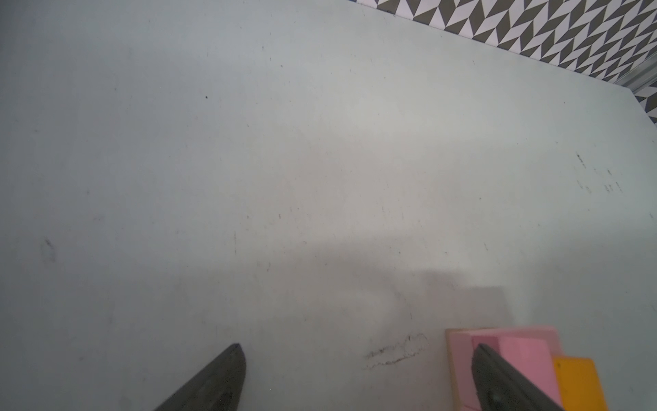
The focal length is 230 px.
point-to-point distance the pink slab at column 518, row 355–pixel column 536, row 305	3.5 inches
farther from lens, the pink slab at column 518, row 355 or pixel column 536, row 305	pixel column 536, row 305
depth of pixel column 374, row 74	8.0 inches
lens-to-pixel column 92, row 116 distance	4.4 inches
